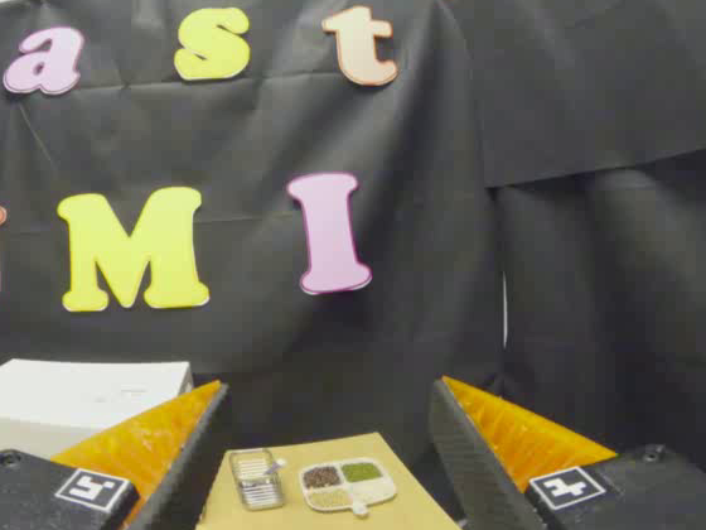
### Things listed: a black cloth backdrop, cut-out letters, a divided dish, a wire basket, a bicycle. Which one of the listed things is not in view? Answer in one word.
Bicycle

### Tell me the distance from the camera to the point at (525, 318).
954 millimeters

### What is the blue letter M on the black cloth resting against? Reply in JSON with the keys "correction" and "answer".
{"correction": "The letter M is yellow, not blue.", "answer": "It is against the black cloth."}

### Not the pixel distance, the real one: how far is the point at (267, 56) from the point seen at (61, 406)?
950 millimeters

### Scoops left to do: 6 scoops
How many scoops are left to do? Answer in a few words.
6 scoops

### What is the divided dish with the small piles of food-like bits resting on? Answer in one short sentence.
The divided dish is on the tan tabletop.

